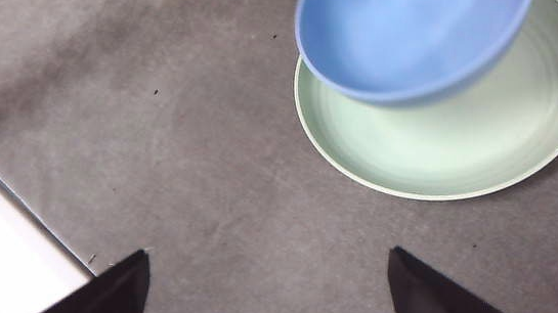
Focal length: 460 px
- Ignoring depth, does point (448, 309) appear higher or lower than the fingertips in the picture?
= lower
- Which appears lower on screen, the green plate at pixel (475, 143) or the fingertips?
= the fingertips
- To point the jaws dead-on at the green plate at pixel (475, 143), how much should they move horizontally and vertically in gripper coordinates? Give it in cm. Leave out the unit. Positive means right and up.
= [14.4, -3.9]
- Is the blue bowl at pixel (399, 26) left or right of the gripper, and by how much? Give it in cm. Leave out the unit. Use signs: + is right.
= 8.9
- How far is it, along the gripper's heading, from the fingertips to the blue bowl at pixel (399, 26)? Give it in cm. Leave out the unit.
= 21.9
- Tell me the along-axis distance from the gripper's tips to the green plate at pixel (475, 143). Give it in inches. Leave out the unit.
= 7.8
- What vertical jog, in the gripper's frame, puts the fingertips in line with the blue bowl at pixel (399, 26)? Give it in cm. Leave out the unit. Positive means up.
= 3.9
